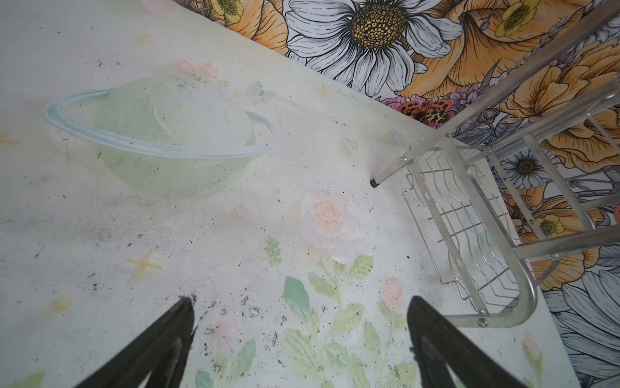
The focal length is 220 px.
Of the surface at (211, 166) and the surface at (129, 211), nearest the camera position is the surface at (129, 211).
The estimated depth of the table at (100, 235) from the camera is 0.222 metres.
The camera is separated from the surface at (147, 369) by 0.066 metres.
The distance from the camera to the surface at (561, 270) is 0.534 metres.
